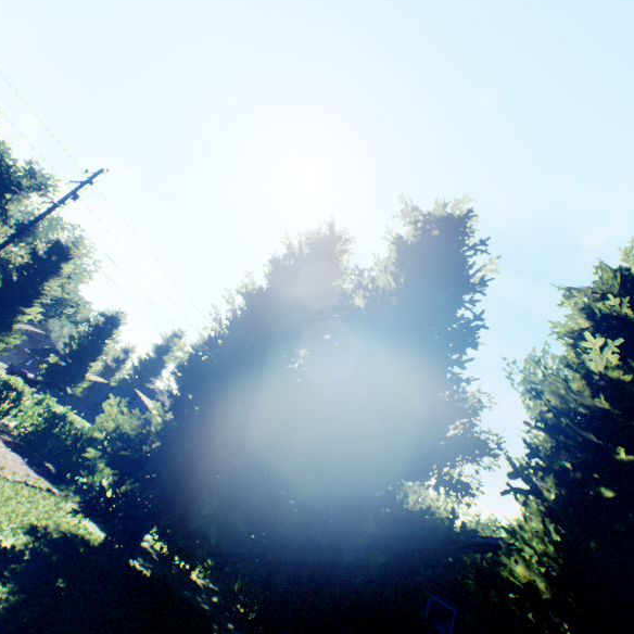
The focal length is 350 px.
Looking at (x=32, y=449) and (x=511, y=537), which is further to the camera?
(x=32, y=449)

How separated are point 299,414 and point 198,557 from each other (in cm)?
544

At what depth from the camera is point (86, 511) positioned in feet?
24.4

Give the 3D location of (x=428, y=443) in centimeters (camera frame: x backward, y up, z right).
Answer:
(-738, -269, 238)

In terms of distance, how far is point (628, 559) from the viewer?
16.4 feet

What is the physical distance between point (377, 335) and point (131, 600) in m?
7.42

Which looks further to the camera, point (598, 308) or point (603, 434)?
point (598, 308)

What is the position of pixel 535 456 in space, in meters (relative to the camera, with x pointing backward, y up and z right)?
(-7.03, -2.85, 4.47)

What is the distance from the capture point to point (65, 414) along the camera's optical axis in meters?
14.9

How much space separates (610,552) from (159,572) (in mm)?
9904

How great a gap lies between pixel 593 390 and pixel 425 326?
363 centimetres

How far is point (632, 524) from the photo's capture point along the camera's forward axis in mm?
5099

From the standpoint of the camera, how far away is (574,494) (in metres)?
6.22

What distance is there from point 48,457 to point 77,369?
44.9 m

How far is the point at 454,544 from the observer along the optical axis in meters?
6.67

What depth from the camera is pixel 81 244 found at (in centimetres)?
4110

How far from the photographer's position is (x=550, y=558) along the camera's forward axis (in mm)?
5927

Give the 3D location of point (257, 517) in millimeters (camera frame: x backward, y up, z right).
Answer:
(-8097, -4623, -1358)

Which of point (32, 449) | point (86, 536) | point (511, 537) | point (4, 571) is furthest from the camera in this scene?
point (32, 449)

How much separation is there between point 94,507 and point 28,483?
143 inches

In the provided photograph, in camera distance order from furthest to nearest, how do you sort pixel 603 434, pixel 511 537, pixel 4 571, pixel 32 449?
pixel 32 449 > pixel 511 537 > pixel 603 434 > pixel 4 571

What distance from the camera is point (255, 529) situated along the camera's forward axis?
7568mm

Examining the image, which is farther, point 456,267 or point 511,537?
point 456,267
